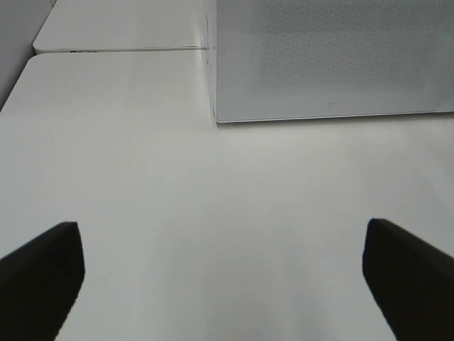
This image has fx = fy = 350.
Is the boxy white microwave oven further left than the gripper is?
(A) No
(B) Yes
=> A
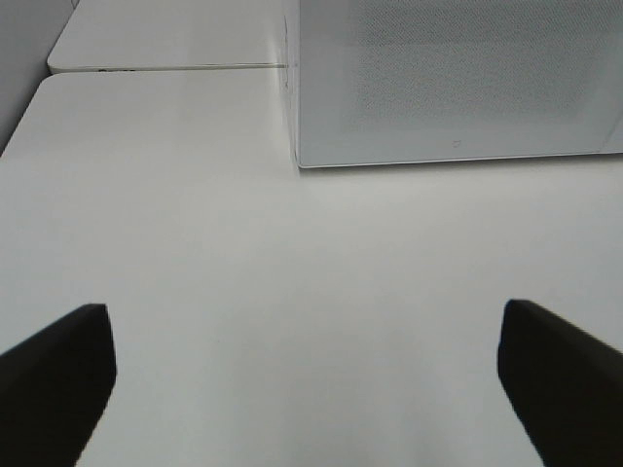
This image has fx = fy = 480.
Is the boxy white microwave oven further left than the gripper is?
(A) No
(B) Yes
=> A
